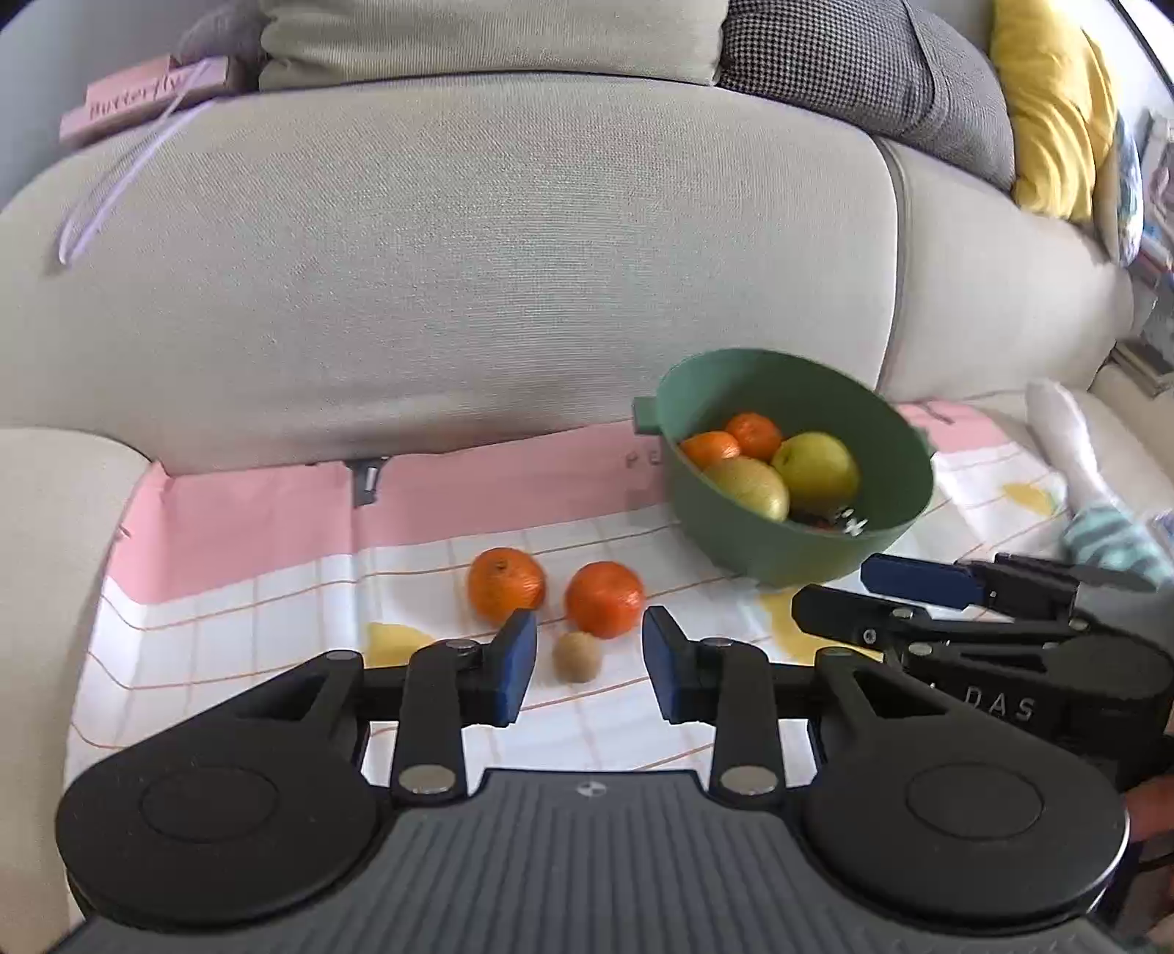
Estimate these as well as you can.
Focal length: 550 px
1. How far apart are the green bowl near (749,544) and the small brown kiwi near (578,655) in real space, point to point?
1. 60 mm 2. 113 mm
2.
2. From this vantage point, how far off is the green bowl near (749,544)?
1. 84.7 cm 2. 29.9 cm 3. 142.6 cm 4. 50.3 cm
2.
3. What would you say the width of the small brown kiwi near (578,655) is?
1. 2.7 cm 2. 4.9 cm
1.
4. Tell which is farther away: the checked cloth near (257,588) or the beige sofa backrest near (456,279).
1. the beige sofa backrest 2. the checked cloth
1.
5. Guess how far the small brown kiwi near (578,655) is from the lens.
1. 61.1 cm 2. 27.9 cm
2.
